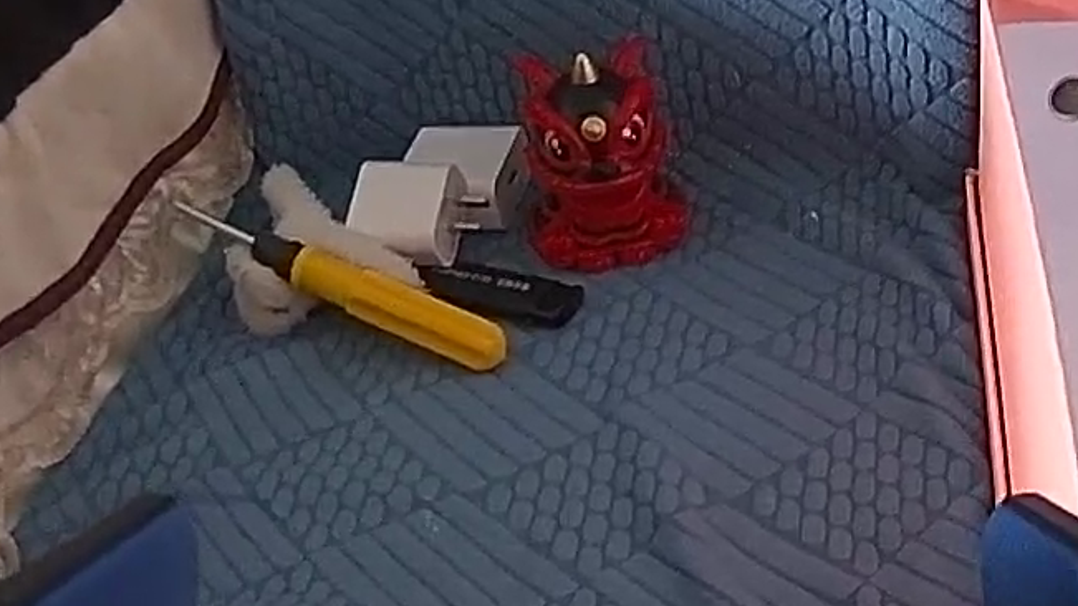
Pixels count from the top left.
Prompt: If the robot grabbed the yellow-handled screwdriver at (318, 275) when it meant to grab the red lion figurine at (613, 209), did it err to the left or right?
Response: left

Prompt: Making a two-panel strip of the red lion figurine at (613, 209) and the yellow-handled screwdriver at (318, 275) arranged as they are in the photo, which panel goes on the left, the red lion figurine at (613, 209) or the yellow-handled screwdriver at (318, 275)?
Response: the yellow-handled screwdriver

